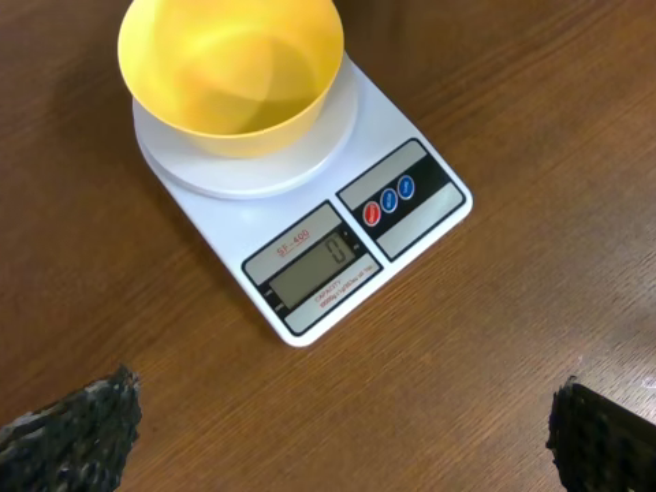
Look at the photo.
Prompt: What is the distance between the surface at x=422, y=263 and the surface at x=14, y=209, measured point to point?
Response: Roughly 27.3 centimetres in a straight line.

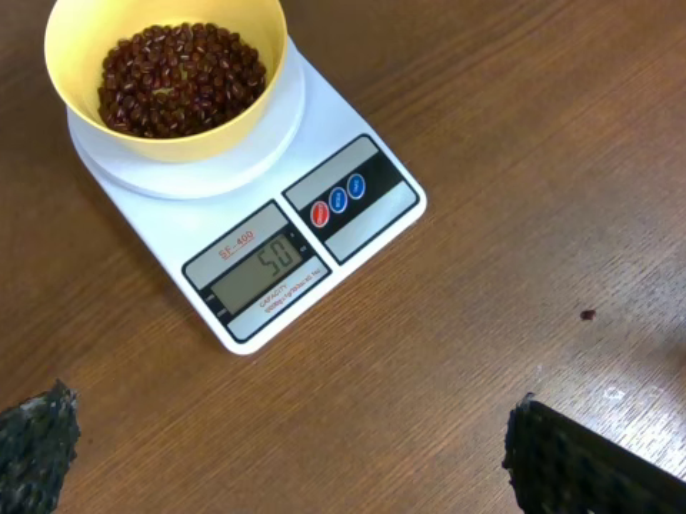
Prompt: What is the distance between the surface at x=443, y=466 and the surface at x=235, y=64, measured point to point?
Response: Roughly 25.8 centimetres in a straight line.

